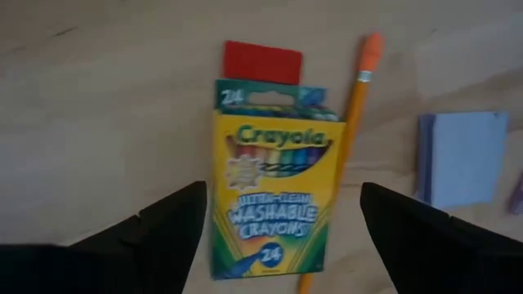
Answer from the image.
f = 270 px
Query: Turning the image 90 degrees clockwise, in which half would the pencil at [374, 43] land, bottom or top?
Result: bottom
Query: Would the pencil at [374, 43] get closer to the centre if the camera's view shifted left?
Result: no
